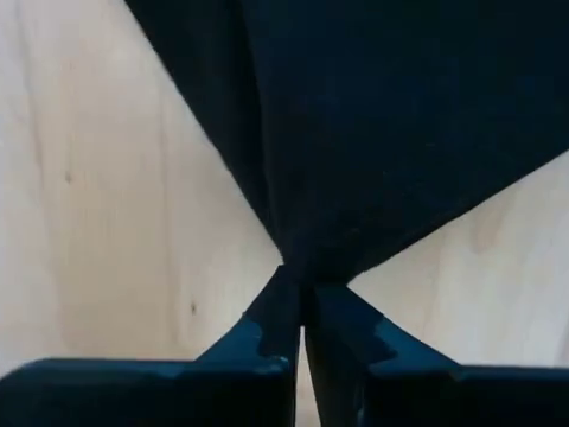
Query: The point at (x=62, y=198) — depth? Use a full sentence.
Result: The camera is separated from the point at (x=62, y=198) by 133 millimetres.
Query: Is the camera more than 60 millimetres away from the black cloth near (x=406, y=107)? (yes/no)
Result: Yes
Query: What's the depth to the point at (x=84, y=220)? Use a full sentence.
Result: The point at (x=84, y=220) appears at a camera distance of 135 millimetres.
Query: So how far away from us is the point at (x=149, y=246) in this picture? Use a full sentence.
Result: Along the camera's viewing axis, the point at (x=149, y=246) is 138 millimetres out.
